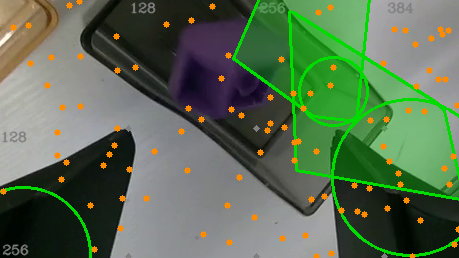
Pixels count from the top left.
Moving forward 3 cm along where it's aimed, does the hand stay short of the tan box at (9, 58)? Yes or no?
yes

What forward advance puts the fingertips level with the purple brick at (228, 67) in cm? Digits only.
5

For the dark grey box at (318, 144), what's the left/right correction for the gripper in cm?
right by 7

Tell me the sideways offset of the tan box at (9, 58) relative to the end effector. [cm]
left by 11

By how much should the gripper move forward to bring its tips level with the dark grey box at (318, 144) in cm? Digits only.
8

